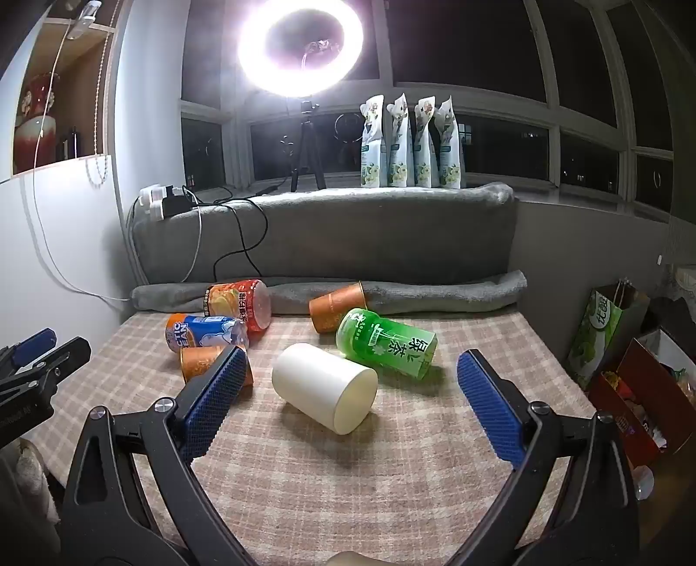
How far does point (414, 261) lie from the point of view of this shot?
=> Around 0.469 m.
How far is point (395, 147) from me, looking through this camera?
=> Approximately 0.564 m.
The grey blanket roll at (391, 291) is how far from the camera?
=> 0.434 m.
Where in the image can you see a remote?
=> I don't see a remote.
